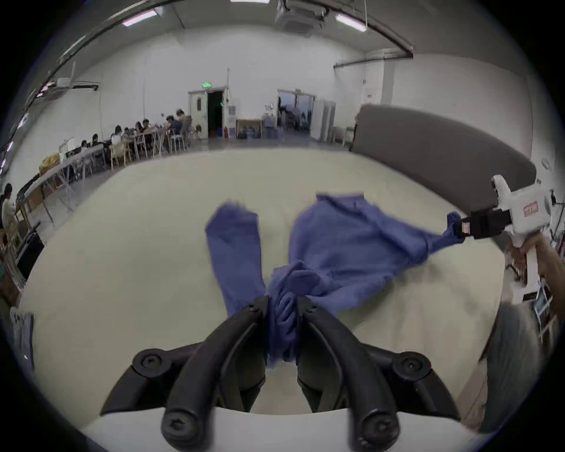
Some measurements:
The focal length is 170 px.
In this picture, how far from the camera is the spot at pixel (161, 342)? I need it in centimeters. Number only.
13.7
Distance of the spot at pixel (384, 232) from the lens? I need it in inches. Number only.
12.3
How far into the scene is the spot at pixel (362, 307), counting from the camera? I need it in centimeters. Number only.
17.8
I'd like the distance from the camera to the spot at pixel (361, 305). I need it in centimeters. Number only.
17.3
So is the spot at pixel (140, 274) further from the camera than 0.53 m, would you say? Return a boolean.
False
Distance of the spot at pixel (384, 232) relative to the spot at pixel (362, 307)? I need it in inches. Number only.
7.8
